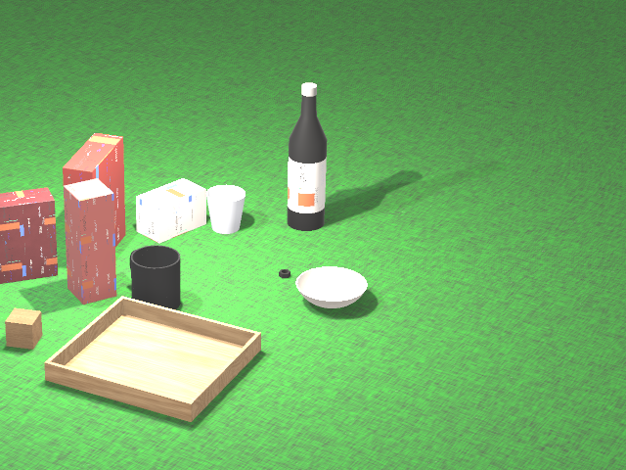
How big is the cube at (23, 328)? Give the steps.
Real size: about 6.8 cm
Edges: (23, 309), (23, 348)
Size in the image = 348 - 309 = 39 px
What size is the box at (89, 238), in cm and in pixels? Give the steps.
Real size: about 22.8 cm
Edges: (88, 180), (91, 302)
Size in the image = sqrt((91 - 88)^2 + (302 - 180)^2) = 122 px
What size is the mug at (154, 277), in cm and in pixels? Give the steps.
Real size: about 8.9 cm
Edges: (131, 277), (180, 277)
Size in the image = 180 - 131 = 49 px
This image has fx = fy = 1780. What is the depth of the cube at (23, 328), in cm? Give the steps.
Depth = focal length * real size / size in the image = 1780 * 6.8 / 39 = 310.4 cm
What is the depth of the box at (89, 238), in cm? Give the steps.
Depth = focal length * real size / size in the image = 1780 * 22.8 / 122 = 332.7 cm
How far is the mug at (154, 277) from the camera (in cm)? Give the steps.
Depth = focal length * real size / size in the image = 1780 * 8.9 / 49 = 323.3 cm
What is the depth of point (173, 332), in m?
3.222
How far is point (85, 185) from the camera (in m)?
3.263
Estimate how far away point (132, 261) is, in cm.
326.1
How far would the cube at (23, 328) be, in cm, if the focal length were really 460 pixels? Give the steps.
Depth = focal length * real size / size in the image = 460 * 6.8 / 39 = 80.2 cm
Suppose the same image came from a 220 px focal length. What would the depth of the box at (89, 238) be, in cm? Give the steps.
Depth = focal length * real size / size in the image = 220 * 22.8 / 122 = 41.1 cm
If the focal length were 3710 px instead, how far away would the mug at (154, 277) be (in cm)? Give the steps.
Depth = focal length * real size / size in the image = 3710 * 8.9 / 49 = 673.9 cm
